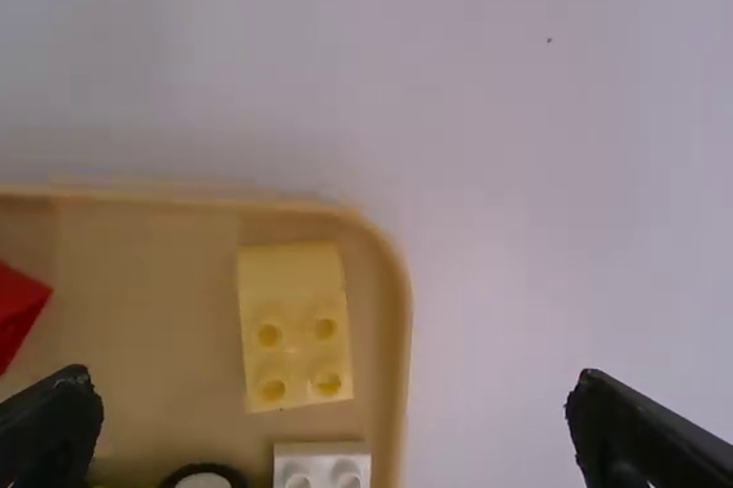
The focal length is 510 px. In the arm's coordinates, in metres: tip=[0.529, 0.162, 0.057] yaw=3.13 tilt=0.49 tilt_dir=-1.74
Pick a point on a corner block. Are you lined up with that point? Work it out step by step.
Corner block: pixel (295, 332)
Spot straight below the gripper: (316, 332)
Error right in the picture ≈ -0.006 m
Error up in the picture ≈ 0.001 m
Picture right, in the arm's axes = (cos(yaw), sin(yaw)) = (cos(3.13), sin(3.13)) = (-1.000, 0.012)
Picture up, in the arm's axes = (-sin(yaw), cos(yaw)) = (-0.012, -1.000)
Move = error right × picture right + error up × picture up = -0.006 × (-1.000, 0.012) + 0.001 × (-0.012, -1.000) = (0.006, -0.001) m
New position = tip + move = (0.529, 0.162) + (0.006, -0.001) = (0.535, 0.161) m
Length of the move = √(0.006² + (-0.001)²) = 0.006 m
Lined up (within 0.02 m)? 0.006 < 0.02, so yes
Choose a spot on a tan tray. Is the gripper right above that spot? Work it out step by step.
Tan tray: pixel (393, 312)
Spot straight below the gripper: (316, 332)
Error right in the picture ≈ 0.027 m
Error up in the picture ≈ 0.003 m
Picture right, in the arm's axes = (cos(yaw), sin(yaw)) = (cos(3.13), sin(3.13)) = (-1.000, 0.012)
Picture up, in the arm's axes = (-sin(yaw), cos(yaw)) = (-0.012, -1.000)
Move = error right × picture right + error up × picture up = 0.027 × (-1.000, 0.012) + 0.003 × (-0.012, -1.000) = (-0.027, -0.003) m
New position = tip + move = (0.529, 0.162) + (-0.027, -0.003) = (0.502, 0.159) m
Length of the move = √((-0.027)² + (-0.003)²) = 0.027 m
Lined up (within 0.02 m)? 0.027 ≥ 0.02, so no
